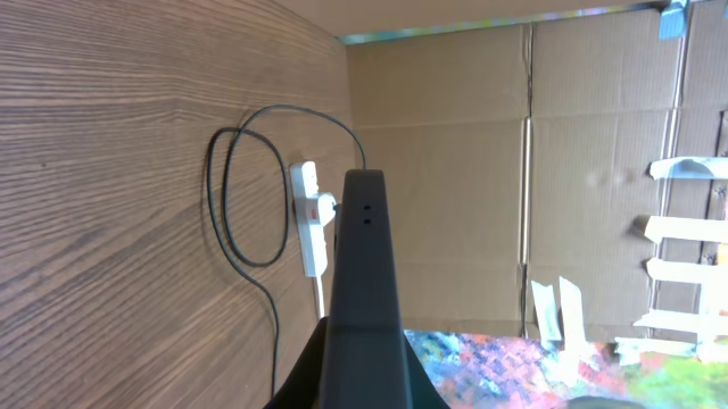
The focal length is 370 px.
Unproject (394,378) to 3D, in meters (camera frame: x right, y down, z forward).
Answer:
(0.005, 0.030, 0.063)

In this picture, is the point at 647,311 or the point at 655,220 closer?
the point at 655,220

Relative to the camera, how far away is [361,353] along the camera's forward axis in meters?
0.068

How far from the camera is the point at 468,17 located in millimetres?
787

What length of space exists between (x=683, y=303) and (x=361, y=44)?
3.427ft

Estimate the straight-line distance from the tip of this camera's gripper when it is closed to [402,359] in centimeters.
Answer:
2.9

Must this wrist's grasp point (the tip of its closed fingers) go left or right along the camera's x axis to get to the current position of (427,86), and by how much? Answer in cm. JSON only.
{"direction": "right", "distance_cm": 15.7}

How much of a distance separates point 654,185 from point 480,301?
0.511m

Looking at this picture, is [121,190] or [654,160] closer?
[121,190]

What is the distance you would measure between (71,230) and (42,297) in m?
0.049

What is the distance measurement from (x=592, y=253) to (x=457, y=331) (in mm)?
419

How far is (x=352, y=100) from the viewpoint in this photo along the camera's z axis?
0.984 metres

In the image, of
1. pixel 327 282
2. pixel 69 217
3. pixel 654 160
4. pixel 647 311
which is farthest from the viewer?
pixel 647 311

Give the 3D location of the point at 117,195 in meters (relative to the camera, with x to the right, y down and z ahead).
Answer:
(-0.207, -0.008, 0.306)

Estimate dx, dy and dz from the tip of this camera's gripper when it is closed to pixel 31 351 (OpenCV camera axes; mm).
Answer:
(-220, 63, 147)

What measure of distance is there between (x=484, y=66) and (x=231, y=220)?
0.711 m

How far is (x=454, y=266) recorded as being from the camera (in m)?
1.030

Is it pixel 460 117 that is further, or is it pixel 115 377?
pixel 460 117

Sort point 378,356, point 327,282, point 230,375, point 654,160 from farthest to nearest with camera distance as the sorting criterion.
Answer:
point 654,160
point 327,282
point 230,375
point 378,356

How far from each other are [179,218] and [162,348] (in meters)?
0.125

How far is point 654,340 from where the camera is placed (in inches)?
37.81

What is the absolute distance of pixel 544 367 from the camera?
1051 mm

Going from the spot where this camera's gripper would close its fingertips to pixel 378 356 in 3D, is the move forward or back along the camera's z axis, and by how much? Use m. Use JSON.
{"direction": "back", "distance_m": 0.028}

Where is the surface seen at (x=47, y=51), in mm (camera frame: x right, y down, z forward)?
(-223, -108, 256)

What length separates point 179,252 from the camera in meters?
0.374

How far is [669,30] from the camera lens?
795mm

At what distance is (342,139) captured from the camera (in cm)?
91.3
